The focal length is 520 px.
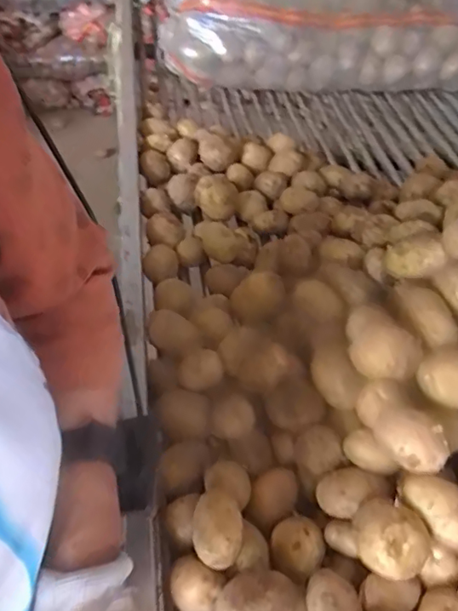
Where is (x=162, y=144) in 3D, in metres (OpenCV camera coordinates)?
(-0.119, -0.288, 0.906)

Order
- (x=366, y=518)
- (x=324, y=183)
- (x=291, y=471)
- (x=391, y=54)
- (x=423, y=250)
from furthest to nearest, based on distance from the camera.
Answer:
(x=391, y=54) → (x=324, y=183) → (x=423, y=250) → (x=291, y=471) → (x=366, y=518)

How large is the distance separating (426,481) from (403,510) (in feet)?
0.107

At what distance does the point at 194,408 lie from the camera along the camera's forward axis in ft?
1.891

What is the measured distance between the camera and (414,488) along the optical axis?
446 mm

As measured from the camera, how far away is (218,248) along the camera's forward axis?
0.724m

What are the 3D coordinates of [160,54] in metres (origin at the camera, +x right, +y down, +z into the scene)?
(-0.158, -0.577, 1.160)

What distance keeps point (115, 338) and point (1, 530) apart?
6.25 inches

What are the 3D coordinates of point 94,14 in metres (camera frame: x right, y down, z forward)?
(-0.681, -1.473, 2.521)

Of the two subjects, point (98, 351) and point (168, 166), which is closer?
point (98, 351)

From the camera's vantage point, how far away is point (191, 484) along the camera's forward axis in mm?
535

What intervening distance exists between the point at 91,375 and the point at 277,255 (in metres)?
0.442

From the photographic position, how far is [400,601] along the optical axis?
0.428 m

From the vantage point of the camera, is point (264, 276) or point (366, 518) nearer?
point (366, 518)

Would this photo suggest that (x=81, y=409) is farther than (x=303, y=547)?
No

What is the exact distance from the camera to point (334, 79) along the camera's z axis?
3.482 ft

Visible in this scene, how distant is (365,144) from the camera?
3.451 ft

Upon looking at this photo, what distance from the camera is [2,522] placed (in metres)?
0.248

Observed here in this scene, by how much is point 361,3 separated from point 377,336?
3.078 feet

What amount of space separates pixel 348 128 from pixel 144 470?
91.8 centimetres

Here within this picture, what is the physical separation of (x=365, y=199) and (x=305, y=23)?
0.464m

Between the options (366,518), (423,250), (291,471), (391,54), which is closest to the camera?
(366,518)

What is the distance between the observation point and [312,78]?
1.105 meters
